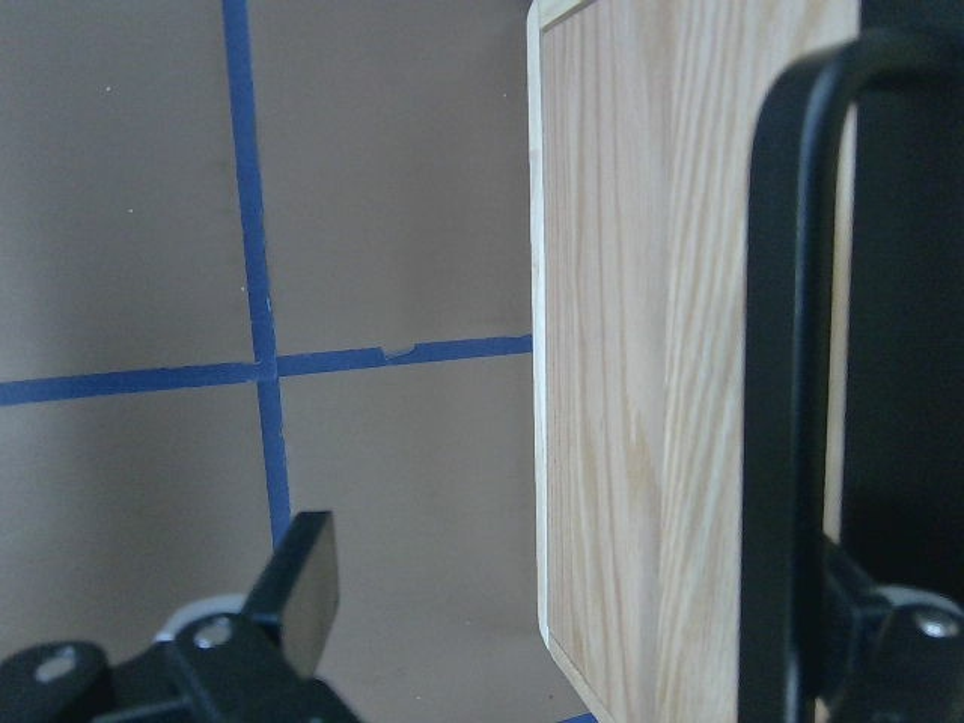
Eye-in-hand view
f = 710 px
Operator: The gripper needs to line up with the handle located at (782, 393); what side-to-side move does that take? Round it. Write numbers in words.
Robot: Right by four centimetres
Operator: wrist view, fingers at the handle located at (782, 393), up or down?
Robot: Up
